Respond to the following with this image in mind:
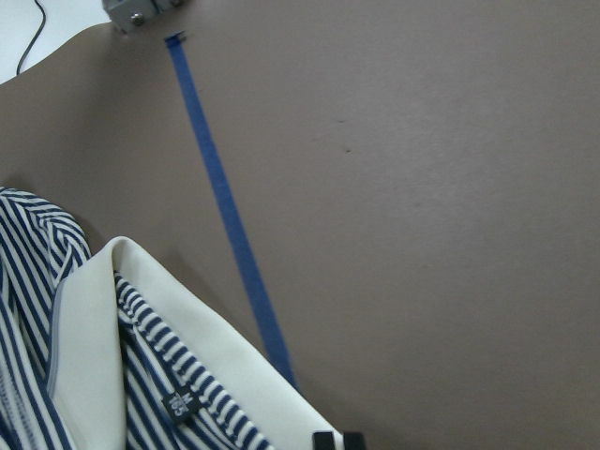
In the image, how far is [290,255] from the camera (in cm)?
22.2

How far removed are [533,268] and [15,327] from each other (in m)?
0.258

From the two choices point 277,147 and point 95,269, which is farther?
point 277,147

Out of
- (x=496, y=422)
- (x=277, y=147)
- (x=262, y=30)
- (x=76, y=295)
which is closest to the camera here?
(x=496, y=422)

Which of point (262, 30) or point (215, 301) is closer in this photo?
point (215, 301)

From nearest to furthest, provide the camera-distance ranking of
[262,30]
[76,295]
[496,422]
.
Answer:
1. [496,422]
2. [76,295]
3. [262,30]

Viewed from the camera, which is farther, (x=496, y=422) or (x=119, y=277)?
(x=119, y=277)

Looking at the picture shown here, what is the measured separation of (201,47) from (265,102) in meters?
0.080

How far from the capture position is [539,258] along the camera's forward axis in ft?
0.622

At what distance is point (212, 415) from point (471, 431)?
0.343 ft

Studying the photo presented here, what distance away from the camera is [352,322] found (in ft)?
0.653

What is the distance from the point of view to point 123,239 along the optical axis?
22.9cm

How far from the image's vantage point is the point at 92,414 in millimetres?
194

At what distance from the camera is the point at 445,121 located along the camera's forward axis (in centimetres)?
23.2

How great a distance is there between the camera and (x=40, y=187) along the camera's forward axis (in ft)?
0.959

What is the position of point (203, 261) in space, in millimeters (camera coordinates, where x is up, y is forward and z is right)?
(-20, 234, -53)

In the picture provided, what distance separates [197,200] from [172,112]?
0.075 meters

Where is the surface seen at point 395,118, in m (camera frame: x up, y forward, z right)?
(0.058, 0.241, 0.052)

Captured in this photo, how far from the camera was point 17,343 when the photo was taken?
223 mm

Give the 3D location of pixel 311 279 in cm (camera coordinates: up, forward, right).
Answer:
(-2.8, 21.3, 0.5)

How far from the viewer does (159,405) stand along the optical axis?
0.194 metres

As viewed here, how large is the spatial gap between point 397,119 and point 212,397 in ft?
0.558

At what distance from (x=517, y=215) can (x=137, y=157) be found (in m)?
0.224
